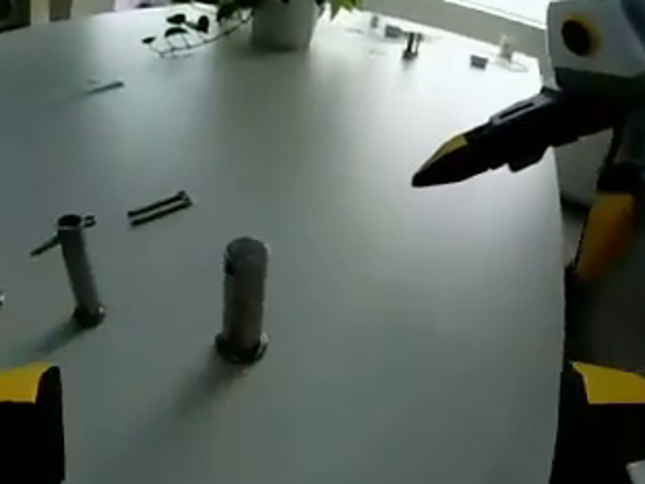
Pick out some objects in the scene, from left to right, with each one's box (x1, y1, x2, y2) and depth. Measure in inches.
1. metal cylindrical pin: [58, 215, 105, 327]; 8.1 in
2. metal cylindrical pin: [215, 238, 269, 364]; 8.0 in

